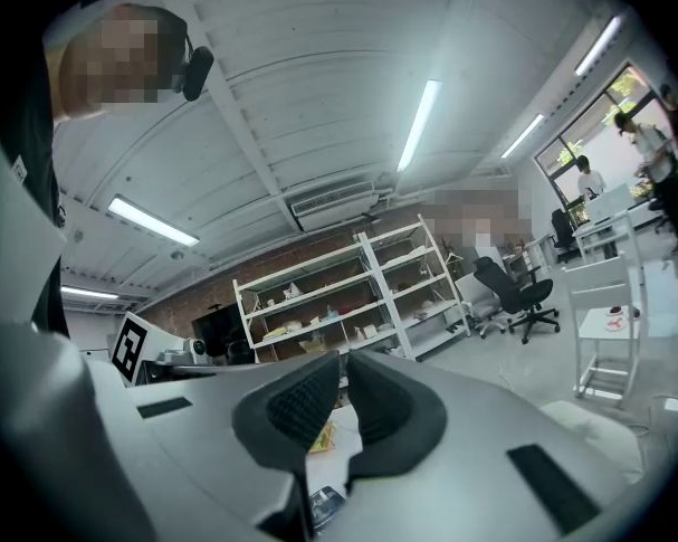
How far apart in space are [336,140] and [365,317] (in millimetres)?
2420

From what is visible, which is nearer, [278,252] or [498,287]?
[498,287]

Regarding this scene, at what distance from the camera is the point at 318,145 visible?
1622 millimetres

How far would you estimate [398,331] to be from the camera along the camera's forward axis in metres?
2.006

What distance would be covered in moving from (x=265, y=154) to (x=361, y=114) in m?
1.196

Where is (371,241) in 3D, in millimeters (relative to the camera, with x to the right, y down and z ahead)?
(443, -400, 2273)

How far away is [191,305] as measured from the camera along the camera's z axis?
2931 millimetres

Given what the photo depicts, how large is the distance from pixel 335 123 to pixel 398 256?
2.132 m

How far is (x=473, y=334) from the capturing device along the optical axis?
189.7 cm

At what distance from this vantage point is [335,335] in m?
2.566

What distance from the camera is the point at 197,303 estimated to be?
2.930 meters

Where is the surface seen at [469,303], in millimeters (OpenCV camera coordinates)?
(1680, 421, 1822)

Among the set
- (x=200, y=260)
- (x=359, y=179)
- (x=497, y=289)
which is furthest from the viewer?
(x=200, y=260)

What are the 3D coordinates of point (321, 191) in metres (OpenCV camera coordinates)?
(-0.264, -1.147, 2.312)

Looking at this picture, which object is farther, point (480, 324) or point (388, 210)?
point (388, 210)

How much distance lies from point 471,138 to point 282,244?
367.8cm

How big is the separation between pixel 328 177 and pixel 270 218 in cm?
124.8

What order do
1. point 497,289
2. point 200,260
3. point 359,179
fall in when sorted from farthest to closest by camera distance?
1. point 200,260
2. point 359,179
3. point 497,289

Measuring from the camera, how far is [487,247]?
213.2 cm

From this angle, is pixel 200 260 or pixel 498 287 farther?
pixel 200 260

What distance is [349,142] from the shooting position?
1557 millimetres

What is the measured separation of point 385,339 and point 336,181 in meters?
2.446

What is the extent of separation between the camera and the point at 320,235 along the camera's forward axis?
3004 millimetres
